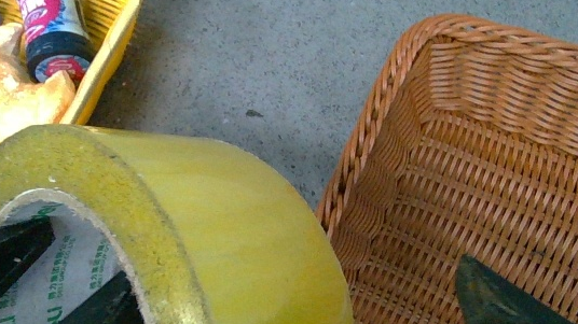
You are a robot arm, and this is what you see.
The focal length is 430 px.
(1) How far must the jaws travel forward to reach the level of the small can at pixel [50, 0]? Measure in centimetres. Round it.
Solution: 26 cm along the approach axis.
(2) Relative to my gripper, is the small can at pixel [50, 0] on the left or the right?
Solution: Left, judging by the image.
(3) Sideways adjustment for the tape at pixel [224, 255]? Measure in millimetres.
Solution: Roughly 15 mm to the left.
